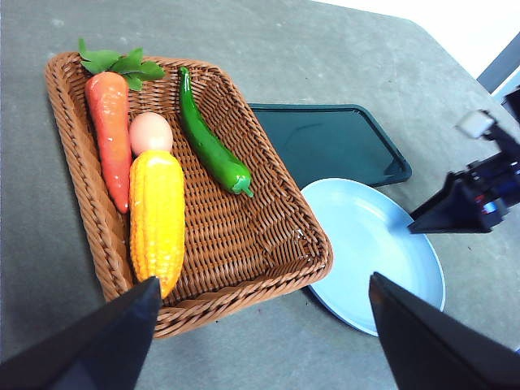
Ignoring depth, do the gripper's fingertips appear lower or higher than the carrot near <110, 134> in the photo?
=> lower
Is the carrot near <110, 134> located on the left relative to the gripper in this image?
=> yes
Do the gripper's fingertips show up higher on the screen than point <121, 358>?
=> yes
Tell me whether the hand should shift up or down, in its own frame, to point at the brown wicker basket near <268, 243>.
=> down
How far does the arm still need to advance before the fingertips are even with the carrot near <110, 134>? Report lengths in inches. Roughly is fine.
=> 9 in
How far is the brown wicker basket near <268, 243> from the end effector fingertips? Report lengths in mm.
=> 255 mm
